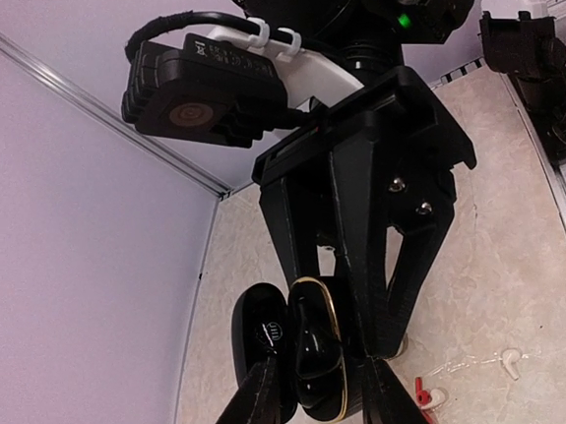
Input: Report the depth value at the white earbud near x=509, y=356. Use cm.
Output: From the lens, the white earbud near x=509, y=356 is about 28.3 cm away.
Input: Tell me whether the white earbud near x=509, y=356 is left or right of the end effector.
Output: With the gripper as reference, the white earbud near x=509, y=356 sits to the right.
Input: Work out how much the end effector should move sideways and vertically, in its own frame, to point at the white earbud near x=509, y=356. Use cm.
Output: In gripper coordinates, pointing the fingers straight at the white earbud near x=509, y=356 calls for a shift of 19.1 cm to the right and 17.4 cm down.
